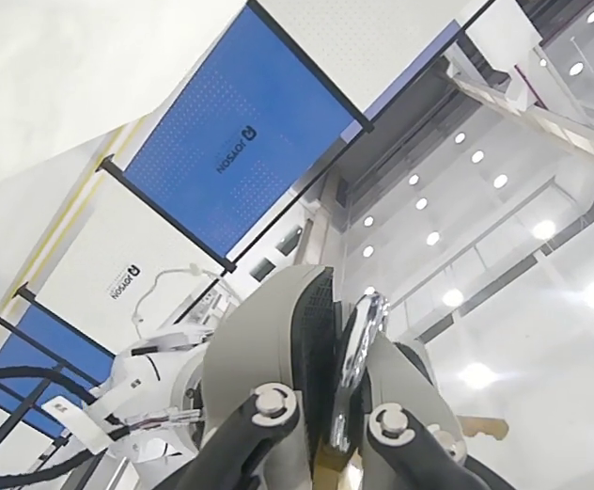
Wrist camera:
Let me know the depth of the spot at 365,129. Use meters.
Looks like 3.124 m.
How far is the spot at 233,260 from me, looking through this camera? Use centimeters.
368.7 cm.
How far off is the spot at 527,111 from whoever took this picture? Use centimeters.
1092.4 cm from the camera.
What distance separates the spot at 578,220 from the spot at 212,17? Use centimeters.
~1073.4 cm
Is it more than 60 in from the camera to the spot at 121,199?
Yes.
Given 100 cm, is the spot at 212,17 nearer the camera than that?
Yes.
